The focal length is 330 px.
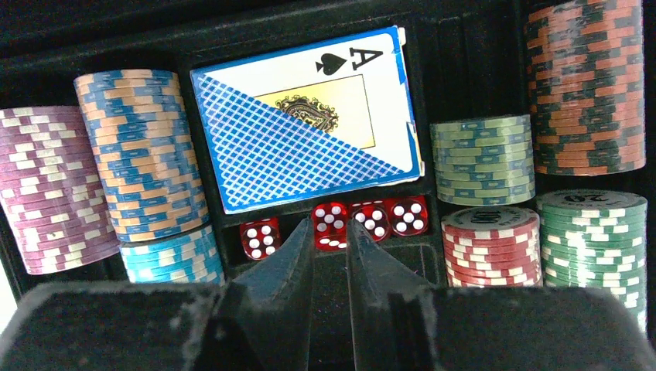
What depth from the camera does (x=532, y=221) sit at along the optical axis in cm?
13.4

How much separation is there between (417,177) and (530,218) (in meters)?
0.049

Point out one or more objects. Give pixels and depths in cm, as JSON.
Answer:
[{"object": "blue card deck", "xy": [302, 117], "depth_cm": 14.3}]

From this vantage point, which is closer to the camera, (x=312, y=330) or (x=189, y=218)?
(x=189, y=218)

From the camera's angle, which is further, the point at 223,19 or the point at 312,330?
the point at 312,330

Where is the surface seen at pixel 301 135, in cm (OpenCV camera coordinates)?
(-1.3, -2.2, 14.4)

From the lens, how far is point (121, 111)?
0.411 ft

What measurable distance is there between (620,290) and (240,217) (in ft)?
0.537

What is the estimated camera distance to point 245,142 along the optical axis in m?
0.145

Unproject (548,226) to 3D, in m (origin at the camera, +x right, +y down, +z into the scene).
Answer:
(0.096, 0.018, 0.145)

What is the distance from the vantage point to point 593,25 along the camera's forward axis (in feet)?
0.400

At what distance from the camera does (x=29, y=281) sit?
155 millimetres

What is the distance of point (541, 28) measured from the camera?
131 mm

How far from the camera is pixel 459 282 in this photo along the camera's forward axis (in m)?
0.146

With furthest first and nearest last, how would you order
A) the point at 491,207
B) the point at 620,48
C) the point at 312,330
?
the point at 312,330 → the point at 491,207 → the point at 620,48

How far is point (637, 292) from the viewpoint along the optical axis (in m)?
0.136

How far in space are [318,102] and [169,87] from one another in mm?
61

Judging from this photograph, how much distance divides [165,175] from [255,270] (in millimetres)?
70
